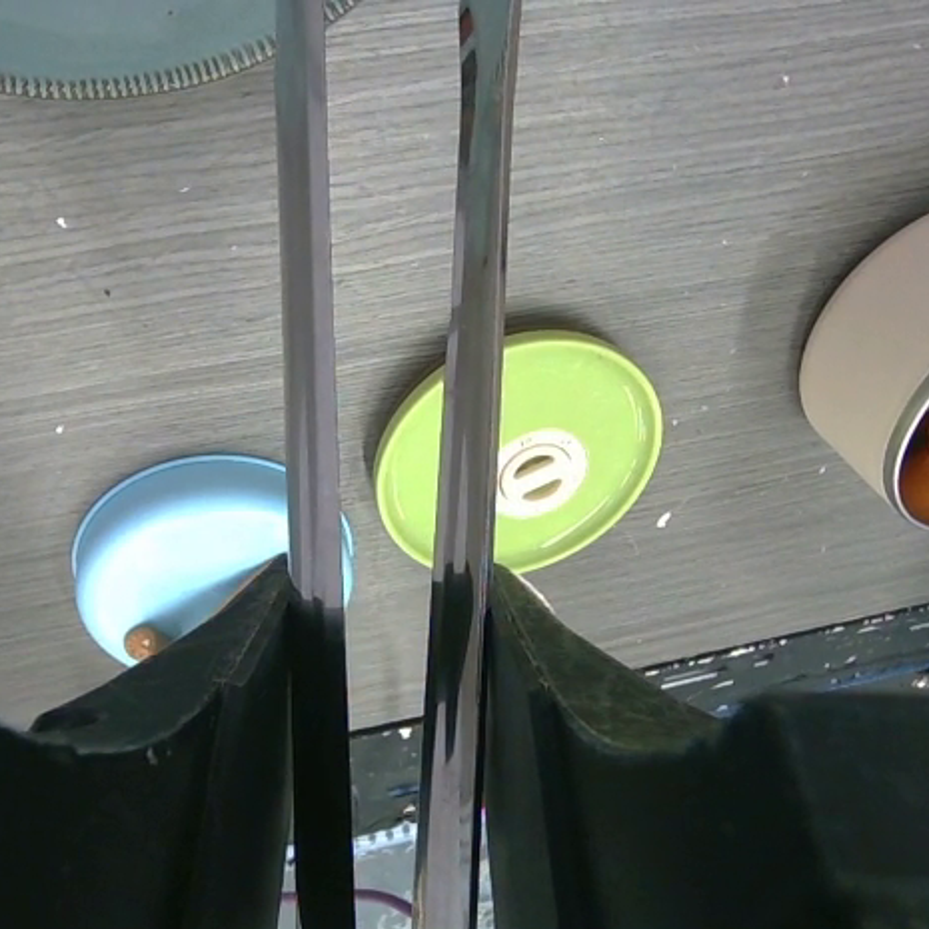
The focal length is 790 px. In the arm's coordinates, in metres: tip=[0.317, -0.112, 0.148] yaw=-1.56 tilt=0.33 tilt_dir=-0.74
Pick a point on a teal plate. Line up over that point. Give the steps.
Teal plate: at (30, 48)
Spot straight below the gripper: (387, 571)
Gap right in the picture ≈ -0.060 m
Gap up in the picture ≈ 0.075 m
Picture right, in the arm's axes = (cos(yaw), sin(yaw)) = (cos(-1.56), sin(-1.56)) = (0.011, -1.000)
Picture up, in the arm's axes = (-sin(yaw), cos(yaw)) = (1.000, 0.011)
Move = gap right · picture right + gap up · picture up = -0.060 · (0.011, -1.000) + 0.075 · (1.000, 0.011) = (0.074, 0.061) m
Target = tip + move = (0.317, -0.112) + (0.074, 0.061) = (0.391, -0.051) m
Distance to move = √(0.074² + 0.061²) = 0.096 m
Lined up already (within 0.02 m)? 0.096 ≥ 0.02, so no
